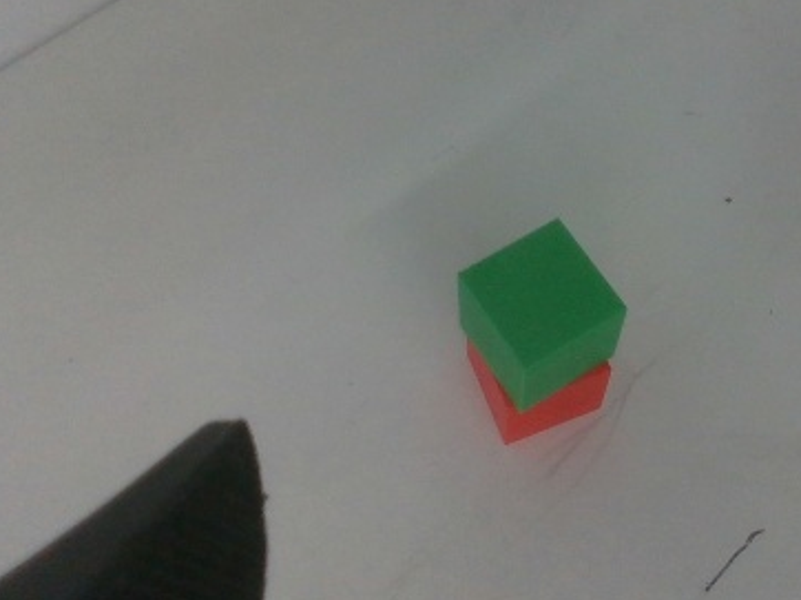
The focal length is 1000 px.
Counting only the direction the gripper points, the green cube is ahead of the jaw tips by 271 mm.
